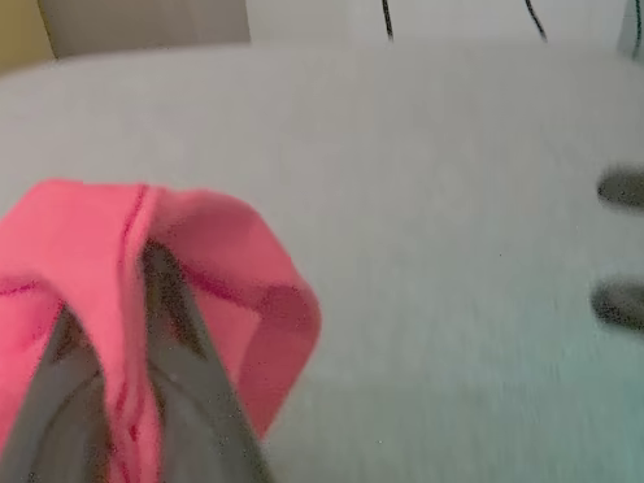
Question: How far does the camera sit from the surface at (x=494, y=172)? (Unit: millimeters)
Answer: 336 millimeters.

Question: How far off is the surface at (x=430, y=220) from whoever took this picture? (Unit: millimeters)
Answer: 309 millimeters.

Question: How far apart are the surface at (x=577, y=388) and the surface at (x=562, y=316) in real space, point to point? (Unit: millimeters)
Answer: 32 millimeters.

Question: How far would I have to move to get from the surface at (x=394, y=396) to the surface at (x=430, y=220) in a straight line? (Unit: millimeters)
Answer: 97 millimeters.

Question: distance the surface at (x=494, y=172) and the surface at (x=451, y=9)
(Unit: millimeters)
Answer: 694 millimeters.

